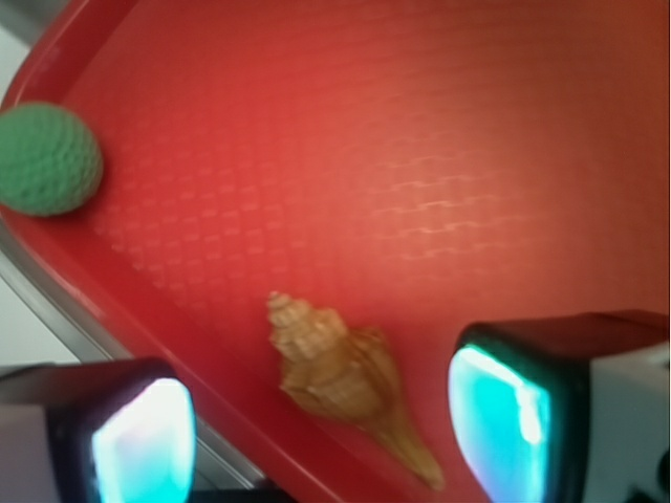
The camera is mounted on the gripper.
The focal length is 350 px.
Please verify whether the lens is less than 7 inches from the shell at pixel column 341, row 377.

Yes.

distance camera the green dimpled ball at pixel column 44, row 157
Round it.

Around 10 centimeters.

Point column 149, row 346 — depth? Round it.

It's about 11 centimeters away.

